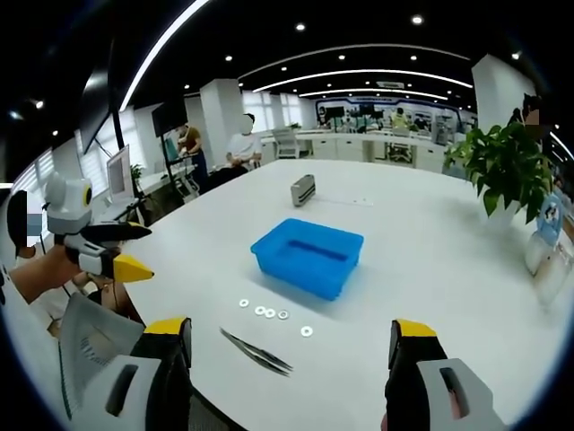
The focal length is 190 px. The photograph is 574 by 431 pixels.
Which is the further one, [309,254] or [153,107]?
[153,107]

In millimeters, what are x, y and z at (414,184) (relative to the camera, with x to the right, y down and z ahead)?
(508, -176, 634)

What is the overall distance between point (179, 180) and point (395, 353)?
99.55 inches

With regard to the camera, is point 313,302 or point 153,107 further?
point 153,107

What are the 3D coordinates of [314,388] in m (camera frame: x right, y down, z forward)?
(0.028, 0.184, 0.159)

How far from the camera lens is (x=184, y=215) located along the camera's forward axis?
2.100ft

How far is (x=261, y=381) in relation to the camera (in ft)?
0.57

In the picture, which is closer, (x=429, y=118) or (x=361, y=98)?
(x=429, y=118)

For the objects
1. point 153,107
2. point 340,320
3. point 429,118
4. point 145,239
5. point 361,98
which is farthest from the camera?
point 361,98

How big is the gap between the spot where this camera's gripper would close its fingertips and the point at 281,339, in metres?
0.13

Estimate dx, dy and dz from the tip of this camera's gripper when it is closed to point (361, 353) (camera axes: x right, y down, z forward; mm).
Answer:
(87, 96, 62)

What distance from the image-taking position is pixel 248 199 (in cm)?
66.9

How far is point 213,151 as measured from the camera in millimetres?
3566

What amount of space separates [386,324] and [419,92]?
19.098 ft

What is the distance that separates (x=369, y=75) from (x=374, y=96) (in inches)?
38.81

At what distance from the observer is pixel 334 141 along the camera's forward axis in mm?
2423

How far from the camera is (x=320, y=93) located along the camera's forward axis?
516.0cm

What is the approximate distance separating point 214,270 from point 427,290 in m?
0.40

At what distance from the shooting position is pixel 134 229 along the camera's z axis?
23.8 centimetres

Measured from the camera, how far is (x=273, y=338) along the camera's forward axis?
0.744 feet

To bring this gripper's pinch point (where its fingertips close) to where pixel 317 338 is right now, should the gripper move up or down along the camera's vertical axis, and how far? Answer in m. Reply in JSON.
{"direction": "down", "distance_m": 0.084}

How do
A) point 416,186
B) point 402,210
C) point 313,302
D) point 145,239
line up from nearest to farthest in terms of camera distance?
1. point 313,302
2. point 402,210
3. point 145,239
4. point 416,186

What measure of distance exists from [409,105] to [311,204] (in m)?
5.54

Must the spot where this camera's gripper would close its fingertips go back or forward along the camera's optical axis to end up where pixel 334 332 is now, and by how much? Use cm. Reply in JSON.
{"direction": "forward", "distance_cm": 9.7}

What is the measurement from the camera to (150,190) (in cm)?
165.0

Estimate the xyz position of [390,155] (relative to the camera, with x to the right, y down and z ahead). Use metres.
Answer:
(2.515, -1.798, 4.002)

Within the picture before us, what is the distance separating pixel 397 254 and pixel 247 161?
85.49 inches
